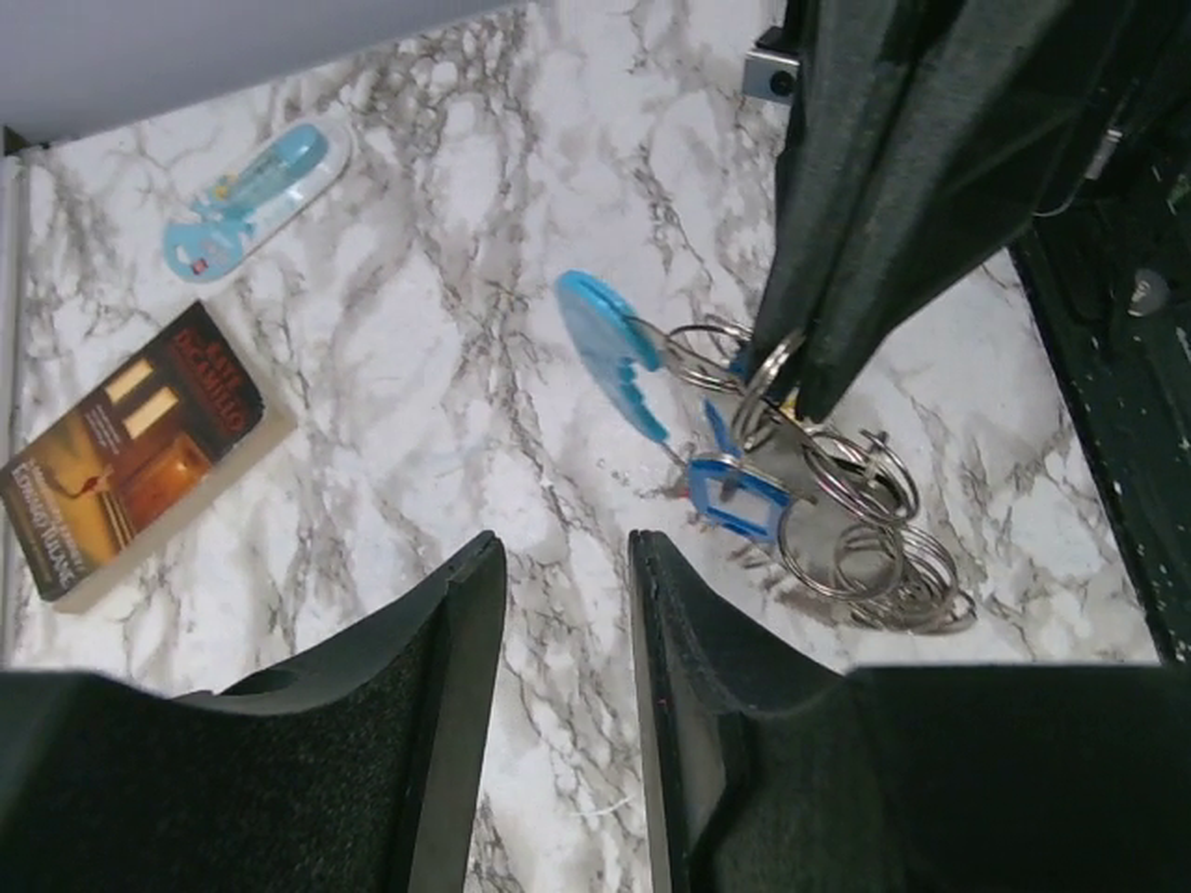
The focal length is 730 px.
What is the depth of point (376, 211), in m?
0.535
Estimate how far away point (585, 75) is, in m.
0.532
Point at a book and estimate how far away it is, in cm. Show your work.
Position in the image: (142, 454)
Edges: (25, 554), (247, 364)
Apparent span = sqrt((247 - 25)**2 + (554 - 364)**2) = 292 px
Physical span ~ 19.9 cm
Depth = focal length * physical span / apparent span = 730 * 19.9 / 292 = 49.7 cm
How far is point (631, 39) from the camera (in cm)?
53.2
